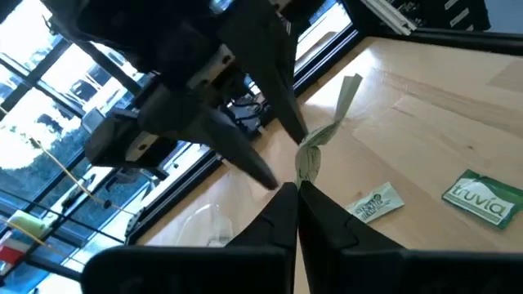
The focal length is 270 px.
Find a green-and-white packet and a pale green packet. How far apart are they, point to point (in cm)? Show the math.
Green-and-white packet: pixel (307, 162), depth ≈ 11.3 cm
Pale green packet: pixel (382, 201), depth ≈ 29.1 cm
Offset across the image ≈ 12.3 cm
Depth offset = 29.1 − 11.3 = 17.8 cm
Straight-line distance = √(offset across the image² + depth offset²) = √(12.3² + 17.8²) = 21.6 cm
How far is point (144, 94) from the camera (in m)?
0.172
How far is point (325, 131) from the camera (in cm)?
11.3
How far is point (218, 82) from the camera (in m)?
0.191
